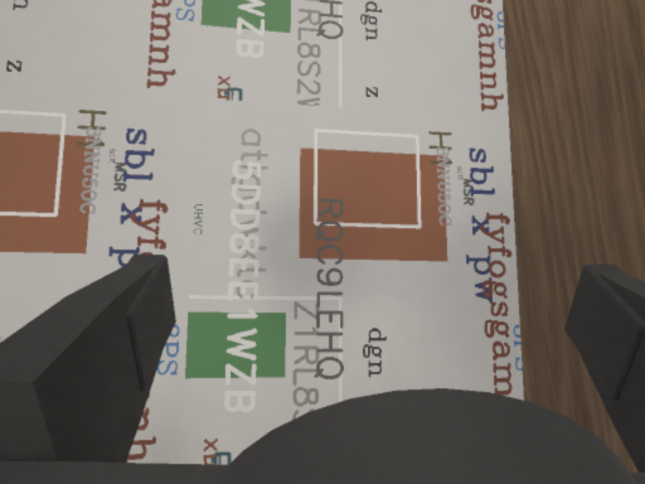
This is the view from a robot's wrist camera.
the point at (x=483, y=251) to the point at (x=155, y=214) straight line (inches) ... 5
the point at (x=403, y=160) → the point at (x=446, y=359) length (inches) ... 3
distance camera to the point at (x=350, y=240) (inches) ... 7
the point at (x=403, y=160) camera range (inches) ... 7
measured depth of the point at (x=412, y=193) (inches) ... 7
